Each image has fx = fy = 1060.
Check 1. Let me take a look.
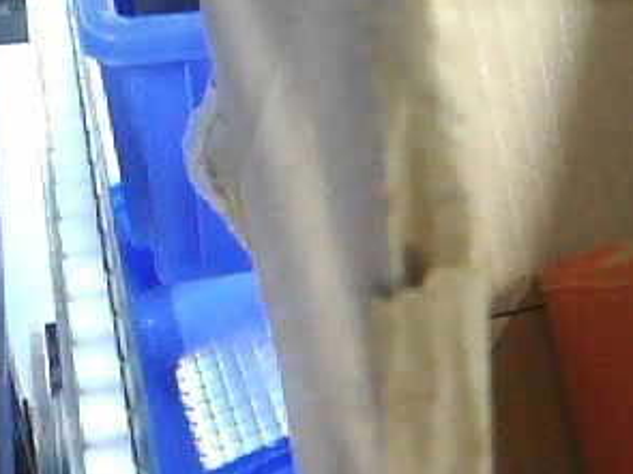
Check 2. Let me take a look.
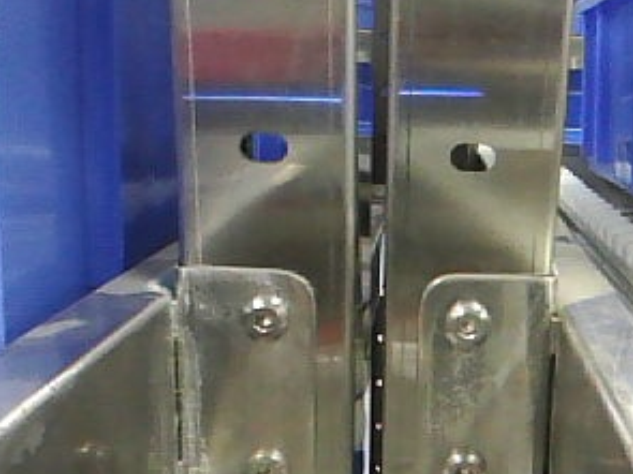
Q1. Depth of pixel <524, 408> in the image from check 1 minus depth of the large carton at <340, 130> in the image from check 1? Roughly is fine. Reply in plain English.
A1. The distance from the camera to pixel <524, 408> in the image from check 1 exceeds that to the large carton at <340, 130> in the image from check 1 by 158 mm.

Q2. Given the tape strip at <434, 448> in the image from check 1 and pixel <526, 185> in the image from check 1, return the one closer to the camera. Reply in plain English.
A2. Looking at the tape strip at <434, 448> in the image from check 1 and pixel <526, 185> in the image from check 1, the camera sits closer to the tape strip at <434, 448> in the image from check 1.

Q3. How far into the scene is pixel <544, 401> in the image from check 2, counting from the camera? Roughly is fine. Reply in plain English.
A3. The photo places pixel <544, 401> in the image from check 2 at a depth of 300 mm.

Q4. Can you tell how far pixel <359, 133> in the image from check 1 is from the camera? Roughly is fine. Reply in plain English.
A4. From the lens, pixel <359, 133> in the image from check 1 is about 90 mm away.

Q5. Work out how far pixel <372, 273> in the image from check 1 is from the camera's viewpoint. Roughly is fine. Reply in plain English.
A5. Pixel <372, 273> in the image from check 1 appears at a camera distance of 86 mm.

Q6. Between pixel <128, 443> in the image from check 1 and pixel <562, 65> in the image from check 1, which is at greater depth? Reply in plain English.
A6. Out of pixel <128, 443> in the image from check 1 and pixel <562, 65> in the image from check 1, the one further from the camera is pixel <128, 443> in the image from check 1.

